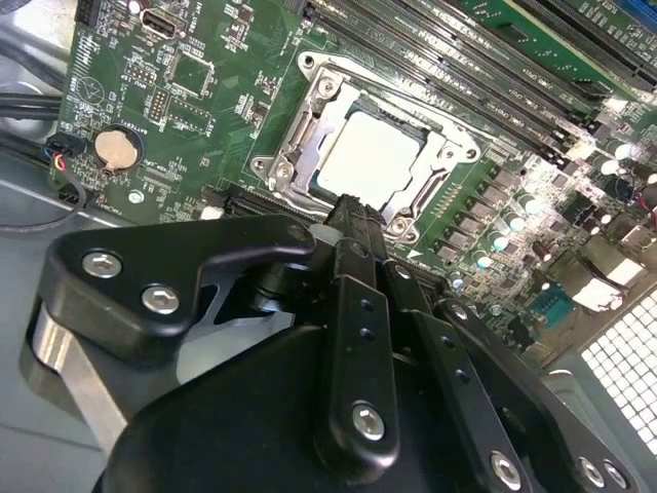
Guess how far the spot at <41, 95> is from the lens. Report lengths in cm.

20.3 cm

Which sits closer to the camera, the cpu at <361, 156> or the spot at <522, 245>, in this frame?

The cpu at <361, 156>

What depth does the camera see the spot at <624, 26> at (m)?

0.180 m

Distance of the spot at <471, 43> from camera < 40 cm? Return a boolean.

True

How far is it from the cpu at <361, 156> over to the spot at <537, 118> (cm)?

8.8 cm

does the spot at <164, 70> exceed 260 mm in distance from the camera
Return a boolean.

False

